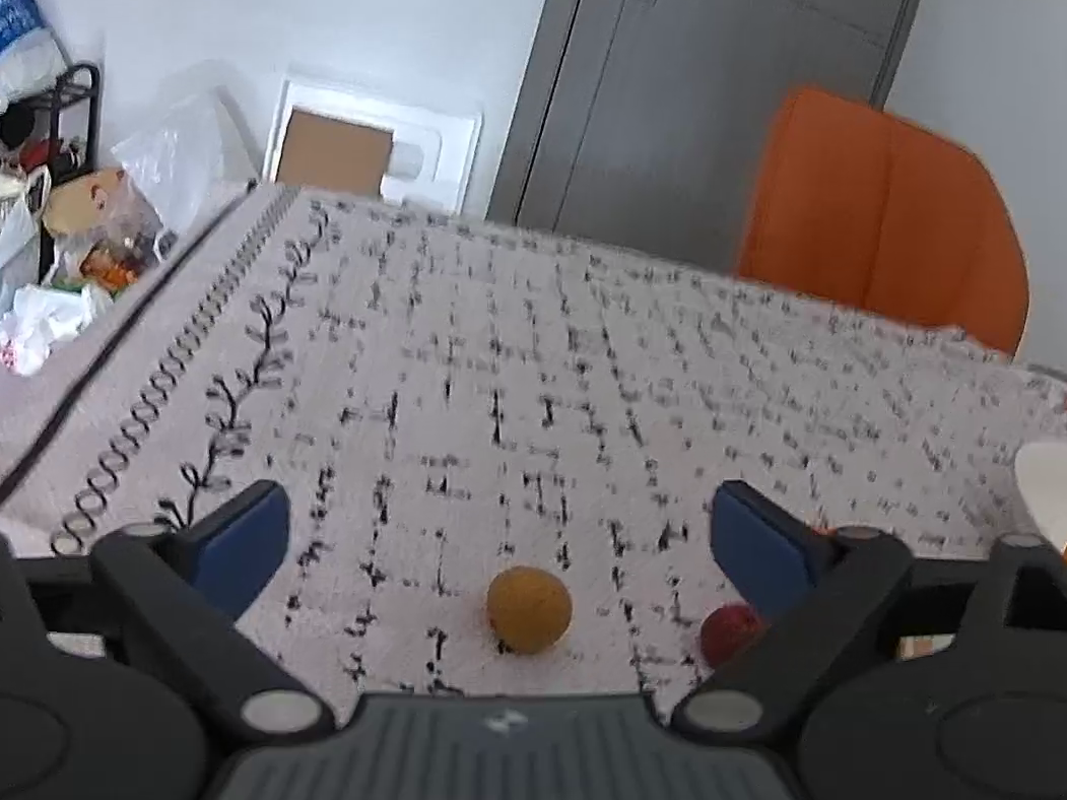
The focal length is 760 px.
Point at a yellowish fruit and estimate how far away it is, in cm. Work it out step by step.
Position in the image: (531, 607)
Endpoints: (487, 609), (571, 609)
Size in pixels = 571 - 487 = 84 px
Physical size ≈ 2.6 cm
Depth = focal length * physical size / size in pixels = 760 * 2.6 / 84 = 23.5 cm
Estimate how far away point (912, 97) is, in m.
1.562
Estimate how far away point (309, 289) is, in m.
0.385
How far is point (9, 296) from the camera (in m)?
1.325
